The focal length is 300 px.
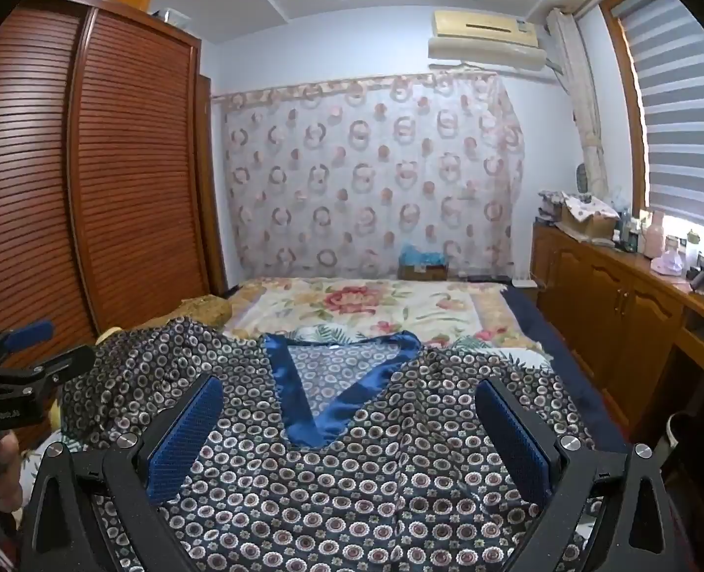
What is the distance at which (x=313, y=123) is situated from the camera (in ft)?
6.37

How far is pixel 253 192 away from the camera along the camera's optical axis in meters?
2.09

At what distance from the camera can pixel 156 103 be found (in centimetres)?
106.9

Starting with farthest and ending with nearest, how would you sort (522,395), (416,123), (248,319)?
(416,123), (248,319), (522,395)

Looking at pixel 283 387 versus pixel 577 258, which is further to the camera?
pixel 577 258

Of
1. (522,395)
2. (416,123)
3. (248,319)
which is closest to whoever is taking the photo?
(522,395)

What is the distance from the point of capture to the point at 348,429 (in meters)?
0.31

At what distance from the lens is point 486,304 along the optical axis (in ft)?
4.04

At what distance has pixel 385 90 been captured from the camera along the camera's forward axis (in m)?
1.86

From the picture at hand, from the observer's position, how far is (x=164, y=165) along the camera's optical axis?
123.2 centimetres

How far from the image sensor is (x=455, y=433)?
0.28 metres

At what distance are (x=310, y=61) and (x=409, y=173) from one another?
3.831 ft

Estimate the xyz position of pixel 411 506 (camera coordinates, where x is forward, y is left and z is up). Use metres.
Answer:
(0.205, -0.050, -0.188)

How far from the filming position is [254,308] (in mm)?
1275

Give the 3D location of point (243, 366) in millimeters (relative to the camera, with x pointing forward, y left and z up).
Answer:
(427, 164, -122)

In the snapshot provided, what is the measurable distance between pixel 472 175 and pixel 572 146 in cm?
82.5

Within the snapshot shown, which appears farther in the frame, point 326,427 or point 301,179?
point 301,179

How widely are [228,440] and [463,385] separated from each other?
29.6 cm

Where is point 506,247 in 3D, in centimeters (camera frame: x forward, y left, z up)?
(201.3, -113.4, 28.4)

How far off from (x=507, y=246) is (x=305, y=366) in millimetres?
2032

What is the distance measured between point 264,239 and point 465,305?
155.4cm

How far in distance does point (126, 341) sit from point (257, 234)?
1.90 m

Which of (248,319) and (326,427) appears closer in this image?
(326,427)
